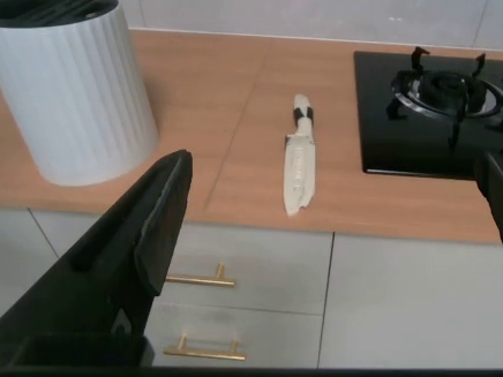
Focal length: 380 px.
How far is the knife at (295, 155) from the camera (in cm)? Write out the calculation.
Physical size ≈ 3.9 cm
Edge pixels: (285, 155), (314, 155)
Size in the image = 314 - 285 = 29 px
Depth = focal length * physical size / size in the image = 380 * 3.9 / 29 = 51.1 cm
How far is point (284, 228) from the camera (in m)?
0.441
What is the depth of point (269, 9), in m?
0.856
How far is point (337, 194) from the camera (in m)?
0.474
